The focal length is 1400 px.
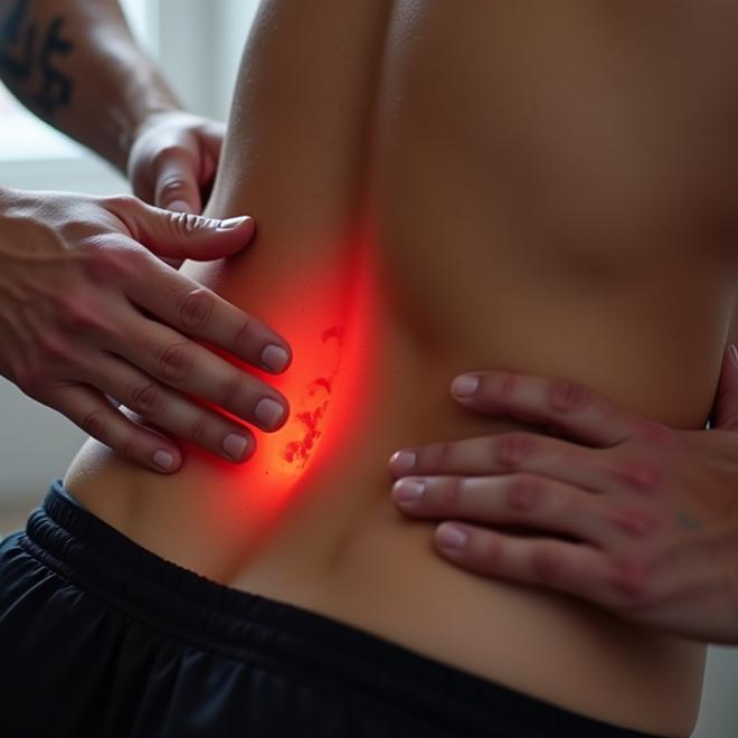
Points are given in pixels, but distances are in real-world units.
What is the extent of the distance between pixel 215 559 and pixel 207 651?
7 cm

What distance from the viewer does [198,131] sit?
4.02 ft

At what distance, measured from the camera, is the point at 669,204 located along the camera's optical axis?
777 millimetres

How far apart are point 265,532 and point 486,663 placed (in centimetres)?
16

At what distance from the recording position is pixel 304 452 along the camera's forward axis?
87 centimetres

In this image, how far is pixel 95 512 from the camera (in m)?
0.90

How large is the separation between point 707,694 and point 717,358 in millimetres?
1592

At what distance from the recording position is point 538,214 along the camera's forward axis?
78cm

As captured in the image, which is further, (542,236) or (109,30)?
(109,30)

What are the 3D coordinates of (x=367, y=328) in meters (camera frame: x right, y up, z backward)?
(0.00, 0.03, -0.85)

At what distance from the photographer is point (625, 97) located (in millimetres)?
769

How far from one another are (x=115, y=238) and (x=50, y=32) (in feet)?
2.09

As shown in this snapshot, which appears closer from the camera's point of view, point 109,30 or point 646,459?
point 646,459

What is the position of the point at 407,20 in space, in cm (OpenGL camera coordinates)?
(2, 21, -84)

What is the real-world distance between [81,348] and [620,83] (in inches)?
14.8

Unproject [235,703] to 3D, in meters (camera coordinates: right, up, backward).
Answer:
(-0.07, -0.18, -0.75)

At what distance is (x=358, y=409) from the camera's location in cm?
85

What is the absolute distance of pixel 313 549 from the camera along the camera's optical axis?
0.82 meters

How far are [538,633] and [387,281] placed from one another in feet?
0.73

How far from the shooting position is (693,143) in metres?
0.77
